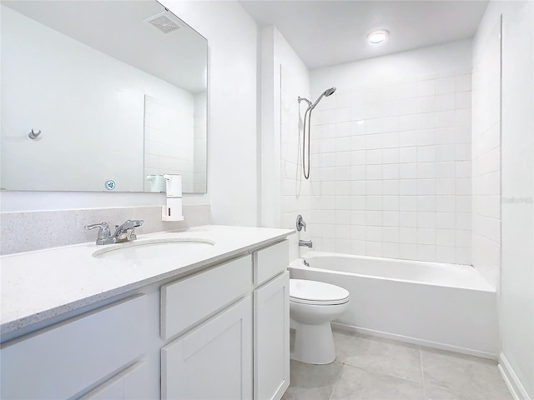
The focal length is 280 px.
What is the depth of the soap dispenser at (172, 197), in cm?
130.4
